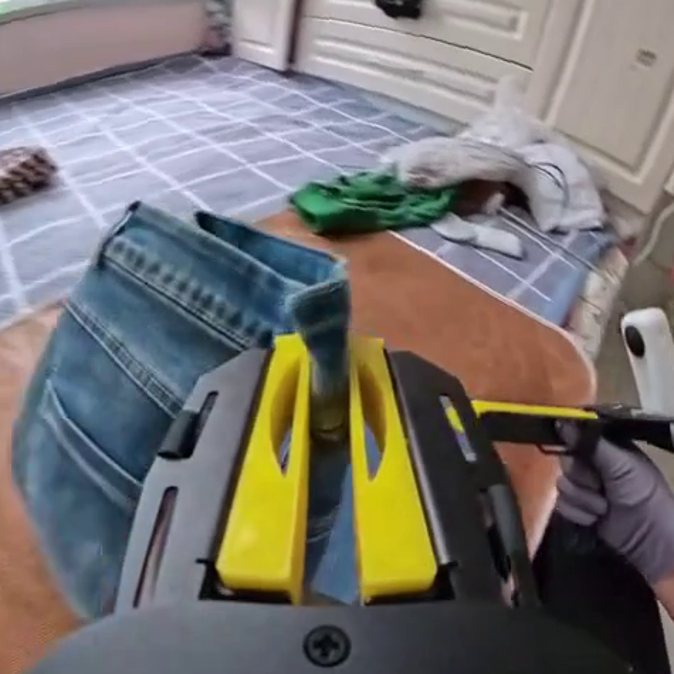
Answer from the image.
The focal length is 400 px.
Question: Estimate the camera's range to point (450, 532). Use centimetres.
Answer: It's roughly 6.8 cm from the lens.

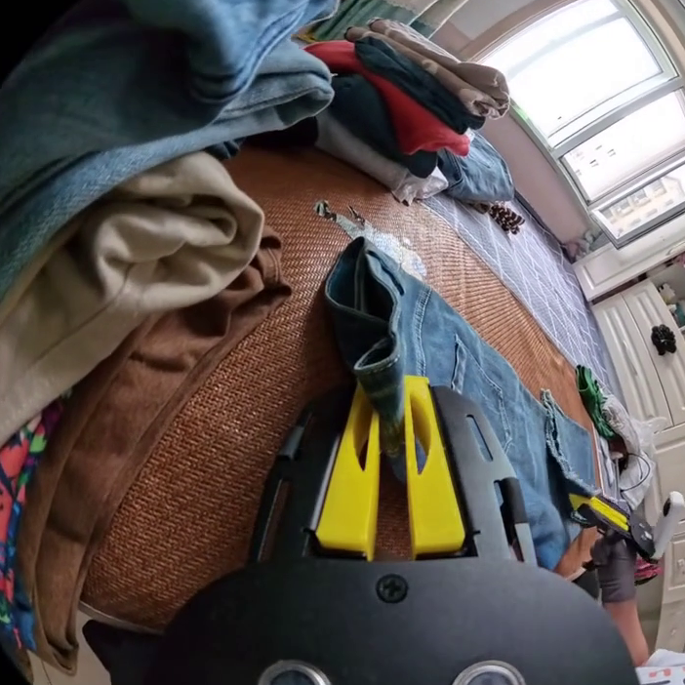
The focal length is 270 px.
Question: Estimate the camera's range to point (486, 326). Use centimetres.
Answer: It's roughly 55.6 cm from the lens.

